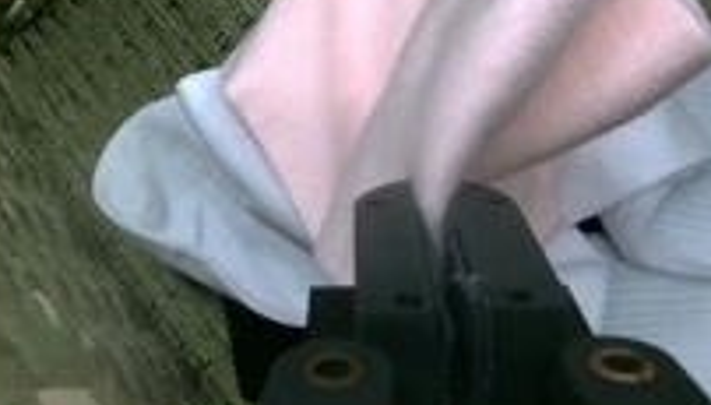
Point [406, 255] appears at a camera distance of 92 mm.
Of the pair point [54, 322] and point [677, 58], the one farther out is point [54, 322].
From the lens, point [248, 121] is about 206 mm away.
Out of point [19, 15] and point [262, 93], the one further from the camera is point [19, 15].
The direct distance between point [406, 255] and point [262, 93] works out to 122 mm.
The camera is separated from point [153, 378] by 212 mm.
